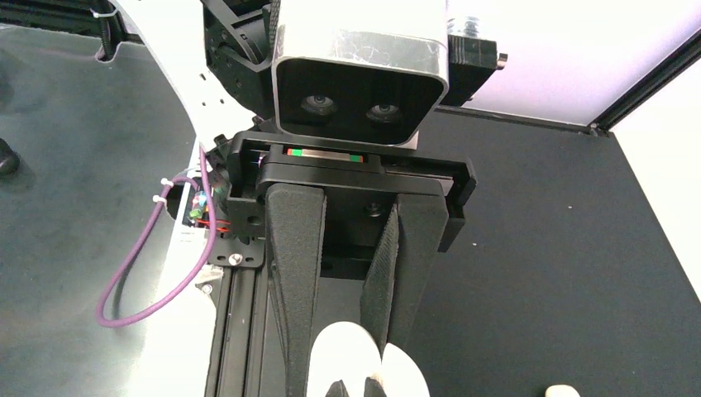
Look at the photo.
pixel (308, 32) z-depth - 8cm
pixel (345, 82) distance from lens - 9cm
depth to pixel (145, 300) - 42cm
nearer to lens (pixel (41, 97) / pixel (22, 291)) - pixel (22, 291)
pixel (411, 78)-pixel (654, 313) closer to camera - pixel (411, 78)
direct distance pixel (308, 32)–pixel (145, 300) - 44cm
